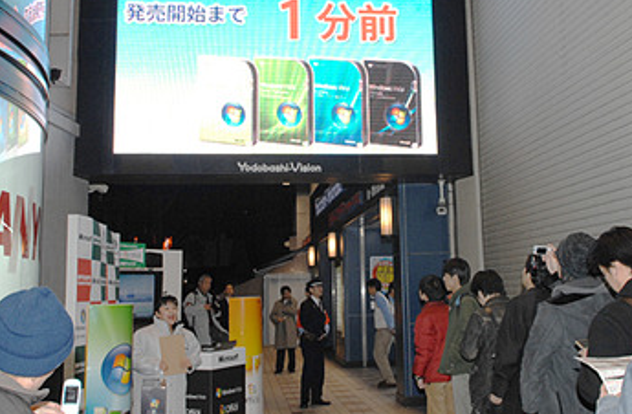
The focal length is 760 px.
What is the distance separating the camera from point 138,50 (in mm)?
7611

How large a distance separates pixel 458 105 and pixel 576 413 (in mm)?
5150

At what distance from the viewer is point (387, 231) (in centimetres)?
1003

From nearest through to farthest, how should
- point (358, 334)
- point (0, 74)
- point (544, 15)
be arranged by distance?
1. point (0, 74)
2. point (544, 15)
3. point (358, 334)

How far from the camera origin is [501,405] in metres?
4.12

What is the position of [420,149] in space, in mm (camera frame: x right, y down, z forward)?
(1081, -597, 7829)

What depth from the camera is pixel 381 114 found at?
7.73 meters

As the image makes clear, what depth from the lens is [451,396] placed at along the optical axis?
601 centimetres

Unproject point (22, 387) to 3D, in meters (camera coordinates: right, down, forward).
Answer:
(-0.65, 0.40, 1.76)

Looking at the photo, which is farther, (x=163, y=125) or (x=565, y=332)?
(x=163, y=125)

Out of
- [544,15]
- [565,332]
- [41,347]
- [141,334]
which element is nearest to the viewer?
[41,347]

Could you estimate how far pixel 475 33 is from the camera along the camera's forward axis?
8776 mm

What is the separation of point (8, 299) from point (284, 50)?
6.13 metres

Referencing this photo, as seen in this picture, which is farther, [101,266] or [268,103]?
[268,103]

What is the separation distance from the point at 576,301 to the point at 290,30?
16.9ft

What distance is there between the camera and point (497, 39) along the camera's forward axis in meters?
8.02

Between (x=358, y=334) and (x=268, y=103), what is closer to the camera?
(x=268, y=103)

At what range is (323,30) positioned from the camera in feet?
25.2

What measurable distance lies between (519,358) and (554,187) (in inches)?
134

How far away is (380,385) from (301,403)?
2.04 m

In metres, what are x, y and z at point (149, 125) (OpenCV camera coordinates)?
(-1.64, -0.81, 7.56)

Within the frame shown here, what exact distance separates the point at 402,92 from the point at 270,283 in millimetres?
15142

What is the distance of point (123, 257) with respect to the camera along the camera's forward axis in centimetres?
741
